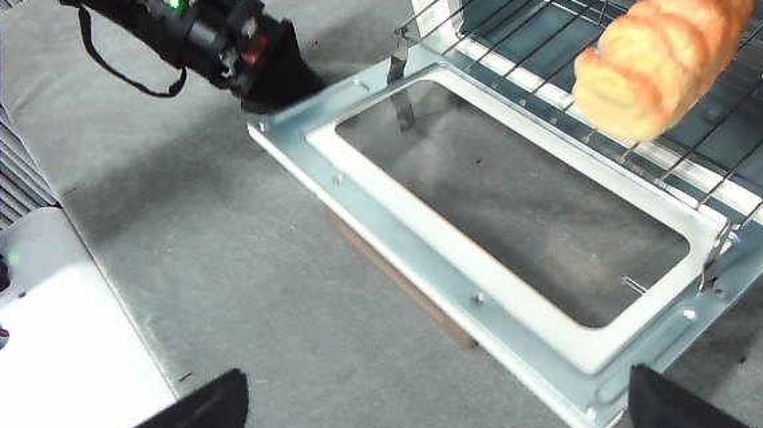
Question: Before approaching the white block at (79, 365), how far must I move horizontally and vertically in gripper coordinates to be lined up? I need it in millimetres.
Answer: left by 239, then down by 151

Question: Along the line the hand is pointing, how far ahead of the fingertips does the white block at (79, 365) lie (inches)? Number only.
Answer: 10

